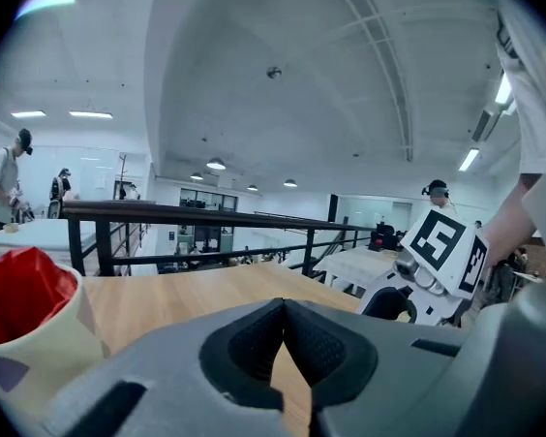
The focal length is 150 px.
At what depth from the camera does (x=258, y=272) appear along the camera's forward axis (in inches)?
26.52

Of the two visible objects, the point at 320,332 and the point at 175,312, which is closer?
the point at 320,332

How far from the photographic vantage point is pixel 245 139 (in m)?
4.212

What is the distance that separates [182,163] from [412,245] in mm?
7007

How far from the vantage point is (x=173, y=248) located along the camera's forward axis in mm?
5856

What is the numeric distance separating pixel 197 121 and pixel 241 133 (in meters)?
1.246

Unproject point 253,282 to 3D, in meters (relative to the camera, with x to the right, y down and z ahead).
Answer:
(-0.084, 0.263, 0.568)

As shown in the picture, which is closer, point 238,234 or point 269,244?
point 269,244

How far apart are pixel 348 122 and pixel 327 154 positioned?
165.6cm

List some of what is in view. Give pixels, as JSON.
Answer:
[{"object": "container", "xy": [59, 355]}]

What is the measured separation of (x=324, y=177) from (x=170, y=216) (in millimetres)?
5548

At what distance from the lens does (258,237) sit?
7.305 meters

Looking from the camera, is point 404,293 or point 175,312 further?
point 175,312

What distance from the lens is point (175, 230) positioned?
20.072 feet

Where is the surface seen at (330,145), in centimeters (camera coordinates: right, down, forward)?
(174.1, -225.6, 406.7)

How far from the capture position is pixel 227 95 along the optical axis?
2519mm

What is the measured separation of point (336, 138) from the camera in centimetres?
365.8

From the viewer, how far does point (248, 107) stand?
113.83 inches
